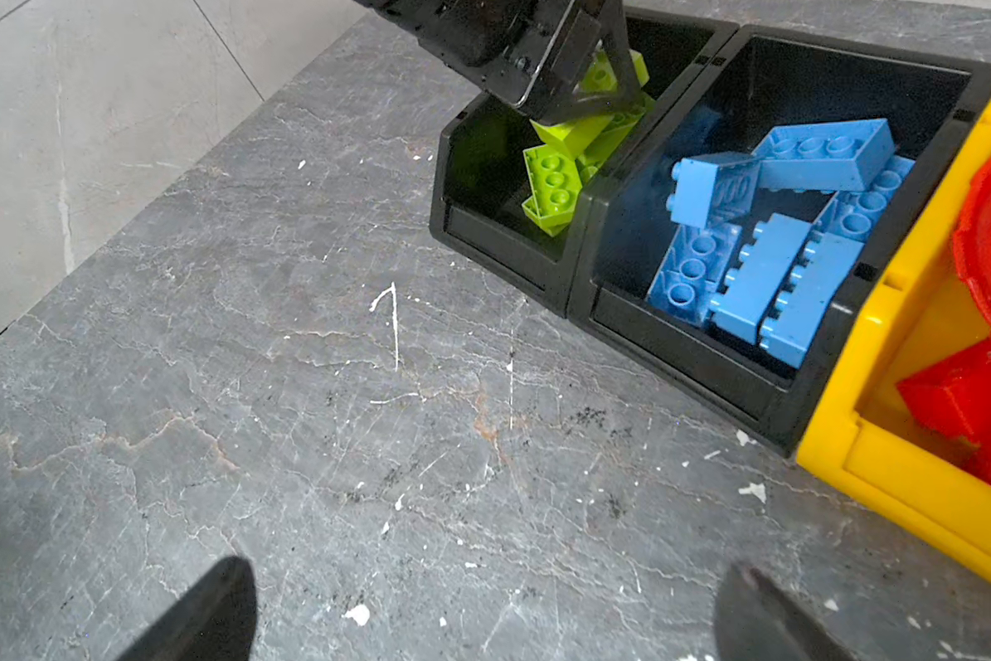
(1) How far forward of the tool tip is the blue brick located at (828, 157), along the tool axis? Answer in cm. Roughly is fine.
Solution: 23
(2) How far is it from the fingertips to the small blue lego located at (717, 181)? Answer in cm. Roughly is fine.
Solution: 24
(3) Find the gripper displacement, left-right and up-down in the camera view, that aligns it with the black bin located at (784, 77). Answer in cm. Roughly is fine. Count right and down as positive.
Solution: [17, -4]
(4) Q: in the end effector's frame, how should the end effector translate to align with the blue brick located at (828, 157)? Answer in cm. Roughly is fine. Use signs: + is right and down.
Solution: [19, 0]
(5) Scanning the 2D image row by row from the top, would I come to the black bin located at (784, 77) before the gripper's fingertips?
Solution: yes
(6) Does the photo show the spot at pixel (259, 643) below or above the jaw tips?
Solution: below
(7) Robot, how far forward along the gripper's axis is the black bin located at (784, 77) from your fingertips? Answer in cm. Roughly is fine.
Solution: 25
